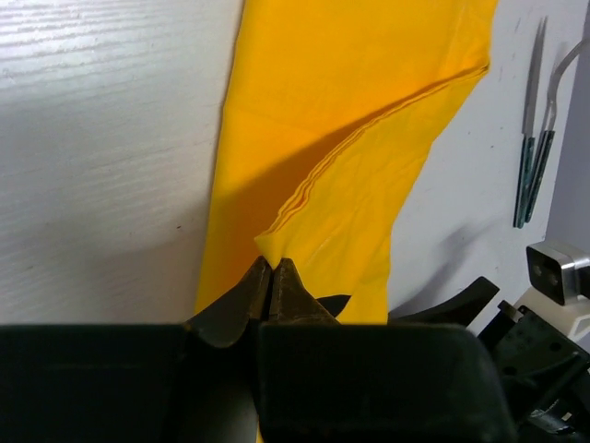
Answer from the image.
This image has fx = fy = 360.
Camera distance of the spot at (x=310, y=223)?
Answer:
20 centimetres
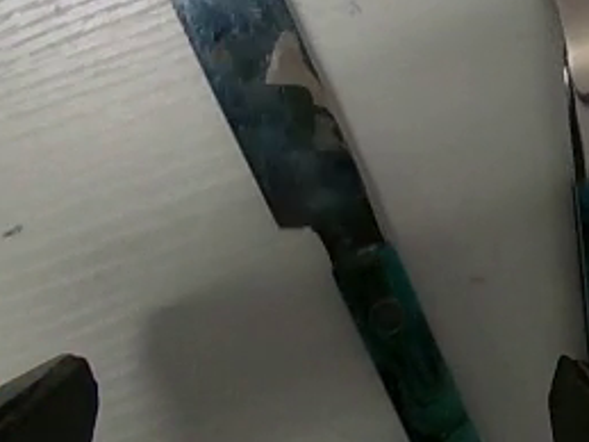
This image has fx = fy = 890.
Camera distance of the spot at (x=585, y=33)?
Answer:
15 centimetres
